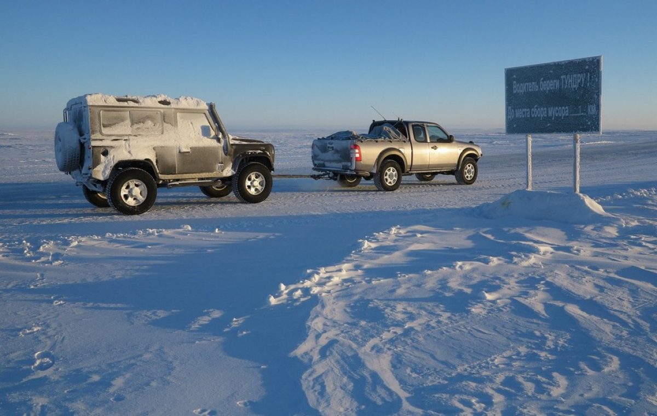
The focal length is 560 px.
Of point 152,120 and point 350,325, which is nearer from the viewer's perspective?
point 350,325

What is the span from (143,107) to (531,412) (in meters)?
9.49

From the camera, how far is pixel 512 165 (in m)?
22.3

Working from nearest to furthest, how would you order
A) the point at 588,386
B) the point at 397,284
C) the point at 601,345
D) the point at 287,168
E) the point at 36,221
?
the point at 588,386 < the point at 601,345 < the point at 397,284 < the point at 36,221 < the point at 287,168

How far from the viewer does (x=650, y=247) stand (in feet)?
23.2

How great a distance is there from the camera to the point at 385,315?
15.9 feet

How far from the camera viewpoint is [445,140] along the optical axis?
15492 millimetres

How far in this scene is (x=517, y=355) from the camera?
13.0ft

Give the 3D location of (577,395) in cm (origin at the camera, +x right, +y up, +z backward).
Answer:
(152, -114, -341)

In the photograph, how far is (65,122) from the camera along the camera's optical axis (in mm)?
10602

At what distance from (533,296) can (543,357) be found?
54.2 inches

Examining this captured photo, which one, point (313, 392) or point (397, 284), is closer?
point (313, 392)

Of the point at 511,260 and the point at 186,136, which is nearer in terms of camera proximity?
the point at 511,260

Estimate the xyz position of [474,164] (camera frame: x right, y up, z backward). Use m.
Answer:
(4.18, 1.25, -16.05)

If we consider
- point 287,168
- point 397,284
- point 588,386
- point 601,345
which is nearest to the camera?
point 588,386

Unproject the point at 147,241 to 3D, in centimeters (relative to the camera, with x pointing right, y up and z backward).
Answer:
(-258, -48, -798)

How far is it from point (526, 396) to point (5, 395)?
3226mm

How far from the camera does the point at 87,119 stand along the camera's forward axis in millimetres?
10133

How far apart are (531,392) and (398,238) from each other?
442 cm

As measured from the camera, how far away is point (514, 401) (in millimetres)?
3344

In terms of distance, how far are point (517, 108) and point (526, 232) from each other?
492cm

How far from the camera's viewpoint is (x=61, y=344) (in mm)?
4316

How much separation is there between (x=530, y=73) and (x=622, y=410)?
9.77 metres
